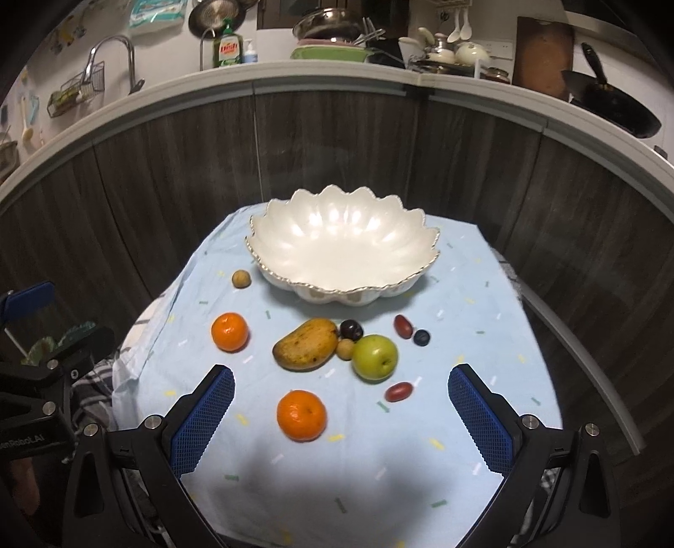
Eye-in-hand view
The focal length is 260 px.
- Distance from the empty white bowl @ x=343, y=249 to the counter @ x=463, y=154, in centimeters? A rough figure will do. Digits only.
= 39
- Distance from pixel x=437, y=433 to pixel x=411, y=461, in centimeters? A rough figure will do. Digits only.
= 4
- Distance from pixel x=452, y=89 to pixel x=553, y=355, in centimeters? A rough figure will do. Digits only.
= 64
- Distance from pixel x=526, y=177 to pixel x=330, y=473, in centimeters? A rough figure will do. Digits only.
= 57
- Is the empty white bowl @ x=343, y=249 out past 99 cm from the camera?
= No
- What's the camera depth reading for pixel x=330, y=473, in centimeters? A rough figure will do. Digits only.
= 19
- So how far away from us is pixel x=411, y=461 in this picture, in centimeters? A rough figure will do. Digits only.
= 20
